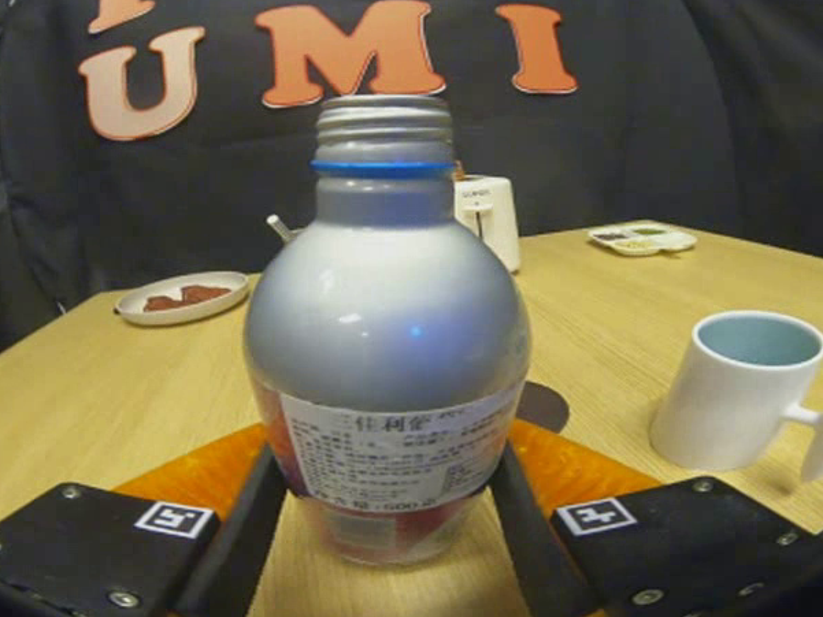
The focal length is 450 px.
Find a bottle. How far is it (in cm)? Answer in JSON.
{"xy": [384, 334], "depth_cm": 7.6}
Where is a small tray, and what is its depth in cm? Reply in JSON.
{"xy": [664, 235], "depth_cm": 54.7}
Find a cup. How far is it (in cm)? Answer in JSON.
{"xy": [742, 348], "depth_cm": 15.3}
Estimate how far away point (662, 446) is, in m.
0.155
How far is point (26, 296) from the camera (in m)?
0.729
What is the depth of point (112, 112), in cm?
68.6
